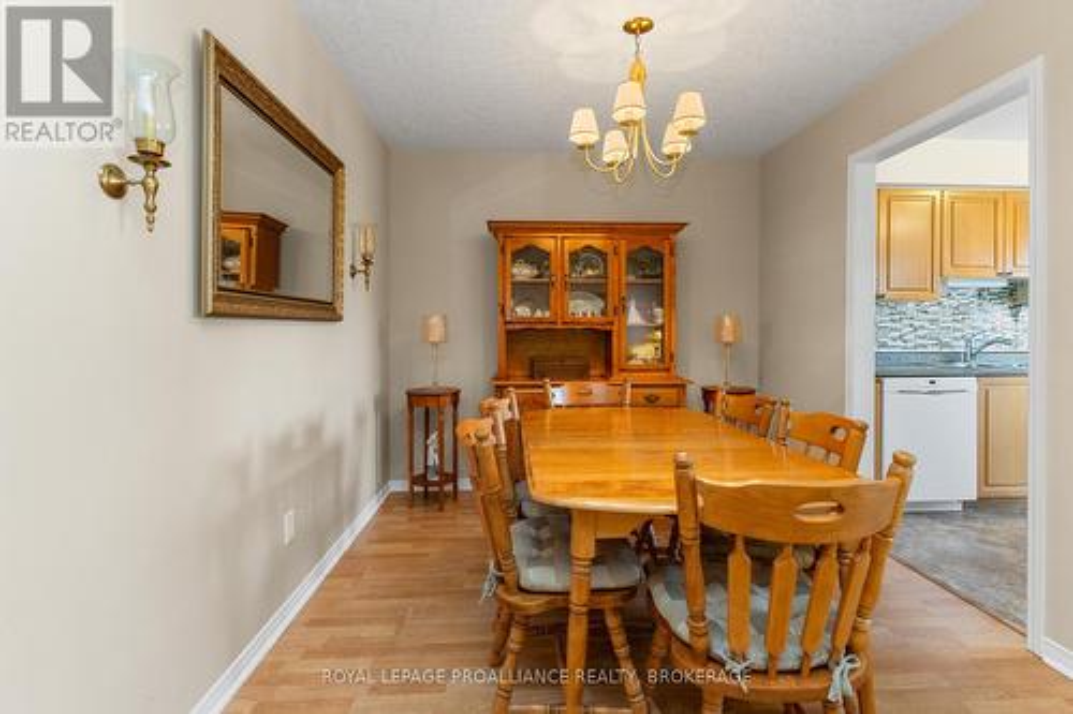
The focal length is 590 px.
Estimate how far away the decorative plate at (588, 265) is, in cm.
406.2
